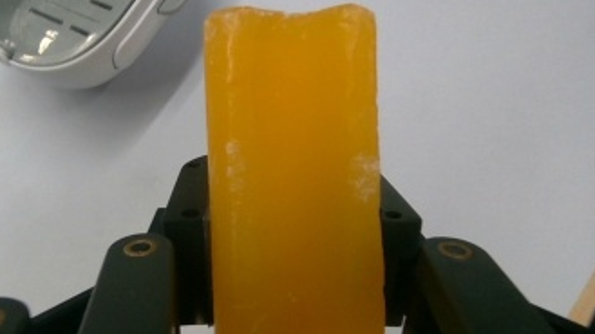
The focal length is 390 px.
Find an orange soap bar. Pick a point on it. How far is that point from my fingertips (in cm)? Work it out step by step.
Where the fingertips would meet: pixel (267, 181), depth ≈ 10.8 cm
Orange soap bar: pixel (290, 64), depth ≈ 7.6 cm
Forward = object depth - fingertip depth = 7.6 - 10.8 = -3.2 cm
Right of the fingertips ≈ 0.3 cm
Down from the fingertips ≈ -2.2 cm
Total distance = sqrt(forward^2 + right^2 + down^2) = sqrt((-3.2)^2 + 0.3^2 + (-2.2)^2) = 3.9 cm
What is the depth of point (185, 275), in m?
0.084
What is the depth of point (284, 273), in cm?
7.6
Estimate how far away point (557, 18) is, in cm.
23.9
